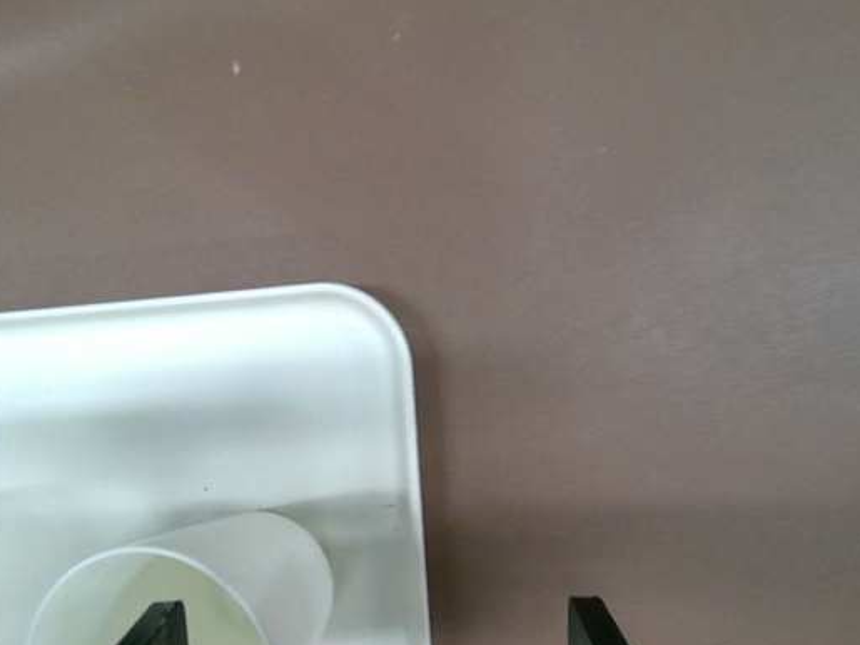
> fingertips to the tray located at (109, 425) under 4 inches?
no
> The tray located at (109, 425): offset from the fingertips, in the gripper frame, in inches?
left: 4.5 inches, up: 1.1 inches, forward: 4.1 inches
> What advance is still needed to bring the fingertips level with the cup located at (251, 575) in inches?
0.9 inches
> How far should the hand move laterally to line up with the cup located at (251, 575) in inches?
left: 1.5 inches
